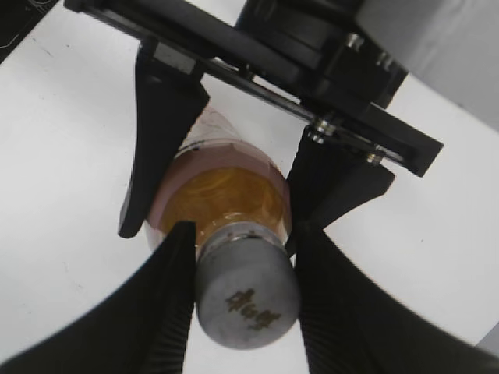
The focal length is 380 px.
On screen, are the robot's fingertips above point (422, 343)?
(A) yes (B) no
A

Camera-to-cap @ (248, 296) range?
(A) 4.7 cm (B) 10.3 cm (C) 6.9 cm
B

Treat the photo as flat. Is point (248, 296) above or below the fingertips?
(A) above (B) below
B

